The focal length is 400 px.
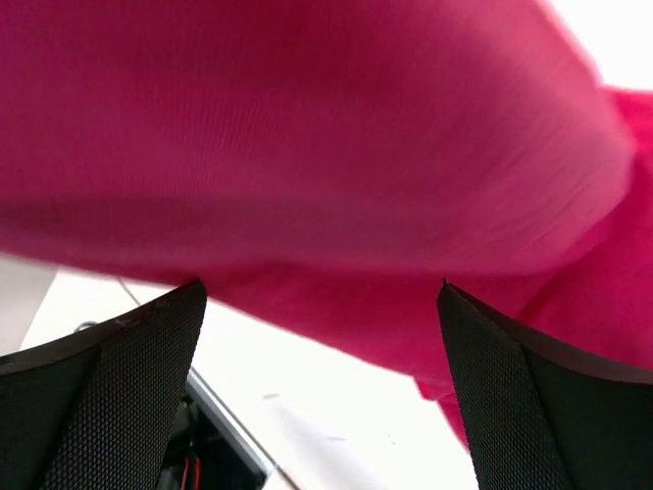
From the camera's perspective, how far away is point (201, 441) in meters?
0.353

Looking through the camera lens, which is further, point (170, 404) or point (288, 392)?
point (288, 392)

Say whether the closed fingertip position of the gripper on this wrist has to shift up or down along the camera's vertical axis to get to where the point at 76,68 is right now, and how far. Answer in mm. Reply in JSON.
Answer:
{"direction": "up", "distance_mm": 54}

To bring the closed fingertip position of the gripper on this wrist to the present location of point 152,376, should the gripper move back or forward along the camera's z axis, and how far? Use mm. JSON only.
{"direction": "back", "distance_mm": 41}

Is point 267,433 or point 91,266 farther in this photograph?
point 267,433

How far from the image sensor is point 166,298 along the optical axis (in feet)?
0.412

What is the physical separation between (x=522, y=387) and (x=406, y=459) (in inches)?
9.02

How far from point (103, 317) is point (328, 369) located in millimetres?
292

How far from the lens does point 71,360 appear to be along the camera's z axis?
0.257ft

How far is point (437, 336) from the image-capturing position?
19.4 centimetres

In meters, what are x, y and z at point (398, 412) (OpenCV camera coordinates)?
(0.045, 0.122, 0.285)

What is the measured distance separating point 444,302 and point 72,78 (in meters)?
0.124

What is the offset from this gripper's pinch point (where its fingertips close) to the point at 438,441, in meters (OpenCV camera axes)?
(0.075, 0.116, 0.120)

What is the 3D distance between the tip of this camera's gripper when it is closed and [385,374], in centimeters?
17.2

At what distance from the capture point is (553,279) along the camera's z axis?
0.793 ft

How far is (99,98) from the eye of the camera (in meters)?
0.084

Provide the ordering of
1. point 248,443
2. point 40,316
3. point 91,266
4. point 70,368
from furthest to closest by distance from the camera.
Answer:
1. point 40,316
2. point 248,443
3. point 91,266
4. point 70,368

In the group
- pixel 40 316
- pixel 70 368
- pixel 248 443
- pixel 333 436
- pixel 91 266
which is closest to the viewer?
pixel 70 368

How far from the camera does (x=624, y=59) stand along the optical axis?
25.9 cm

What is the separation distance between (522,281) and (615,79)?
0.500ft

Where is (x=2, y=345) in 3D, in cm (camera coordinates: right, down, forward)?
(-42.4, 13.2, 50.4)

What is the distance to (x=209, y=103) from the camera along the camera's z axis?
0.300 ft

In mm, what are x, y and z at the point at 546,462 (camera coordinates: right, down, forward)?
(39, 41, 74)

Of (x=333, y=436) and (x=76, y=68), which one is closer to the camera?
(x=76, y=68)

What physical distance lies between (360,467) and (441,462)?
6.0cm

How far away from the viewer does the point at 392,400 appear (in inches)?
11.40

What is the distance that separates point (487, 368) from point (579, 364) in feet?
0.093
